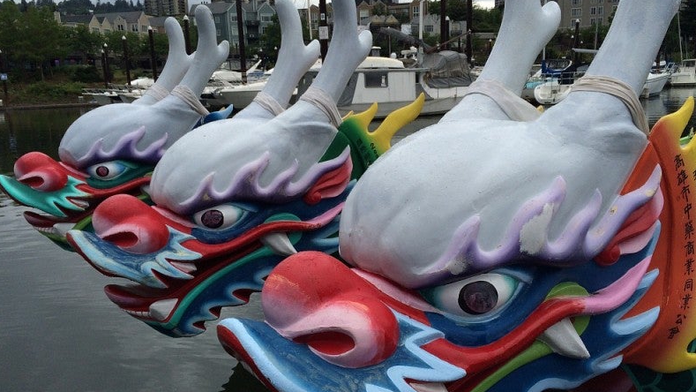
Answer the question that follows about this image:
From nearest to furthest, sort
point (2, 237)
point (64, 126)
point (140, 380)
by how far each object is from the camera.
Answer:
point (140, 380)
point (2, 237)
point (64, 126)

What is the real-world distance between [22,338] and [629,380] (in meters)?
3.39

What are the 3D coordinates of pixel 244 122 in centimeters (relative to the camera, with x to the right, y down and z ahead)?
(-45, -32, 285)

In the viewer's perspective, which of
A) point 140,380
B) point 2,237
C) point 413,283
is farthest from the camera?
point 2,237

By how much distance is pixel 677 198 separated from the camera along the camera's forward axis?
65.8 inches

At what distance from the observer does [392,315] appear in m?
1.40

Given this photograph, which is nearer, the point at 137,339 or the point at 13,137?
the point at 137,339

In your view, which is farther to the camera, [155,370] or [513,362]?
[155,370]

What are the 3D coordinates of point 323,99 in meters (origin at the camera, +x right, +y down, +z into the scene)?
(-0.11, -0.42, 2.86)

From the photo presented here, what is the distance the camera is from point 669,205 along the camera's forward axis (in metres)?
1.68

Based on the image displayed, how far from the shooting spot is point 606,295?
1.57m

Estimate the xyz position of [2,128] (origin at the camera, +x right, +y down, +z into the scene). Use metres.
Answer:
(-9.28, -1.81, 17.52)

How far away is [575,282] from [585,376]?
0.24 m

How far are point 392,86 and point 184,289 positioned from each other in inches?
599

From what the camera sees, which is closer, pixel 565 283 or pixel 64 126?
pixel 565 283

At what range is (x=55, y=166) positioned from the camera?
3865 mm

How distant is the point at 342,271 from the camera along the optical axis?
1415mm

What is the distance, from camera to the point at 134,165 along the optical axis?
3797mm

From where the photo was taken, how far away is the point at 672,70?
1093 inches

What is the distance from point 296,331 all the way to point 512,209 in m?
0.56

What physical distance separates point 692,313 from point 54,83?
3858cm

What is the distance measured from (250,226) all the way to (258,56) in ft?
125

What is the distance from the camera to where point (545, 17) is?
2007mm
